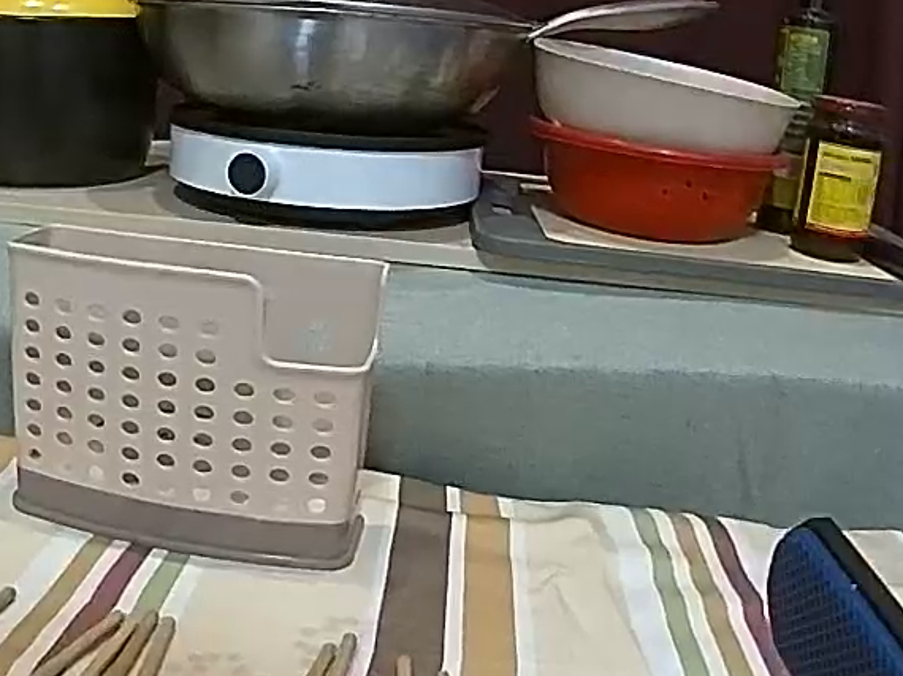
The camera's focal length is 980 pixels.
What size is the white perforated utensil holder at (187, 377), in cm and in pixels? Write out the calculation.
Actual span ≈ 16.1 cm
Opposite edges: (168, 547), (199, 240)
Apparent span = sqrt((199 - 168)^2 + (547 - 240)^2) = 309 px
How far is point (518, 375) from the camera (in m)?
0.606
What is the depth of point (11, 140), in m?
0.772
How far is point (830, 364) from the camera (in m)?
0.602
